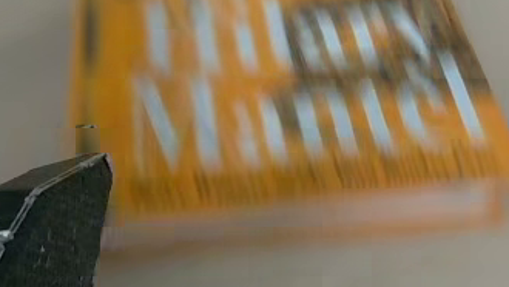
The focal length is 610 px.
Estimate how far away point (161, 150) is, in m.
0.21
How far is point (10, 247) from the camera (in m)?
0.07
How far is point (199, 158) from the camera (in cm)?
20.9
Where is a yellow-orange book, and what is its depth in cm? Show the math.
Location: (281, 84)
Endpoints: (76, 36), (455, 14)
Span in the image = √((455 - 76)² + (36 - 14)²) = 380 px
True span ≈ 15.8 cm
Distance from the camera = focal length · true span / span in the image = 610 · 15.8 / 380 = 25.4 cm
